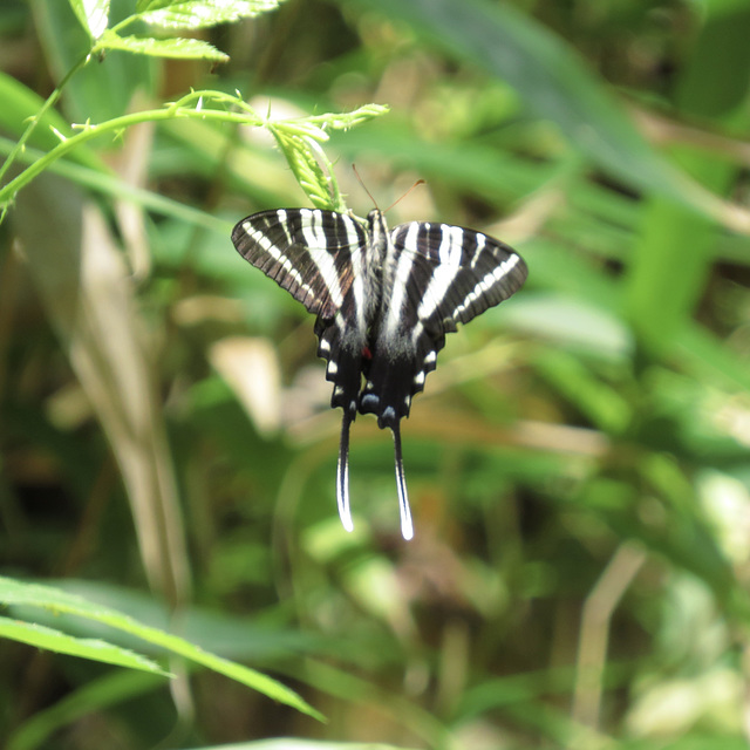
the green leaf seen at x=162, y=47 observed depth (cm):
29
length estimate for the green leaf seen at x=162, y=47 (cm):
3
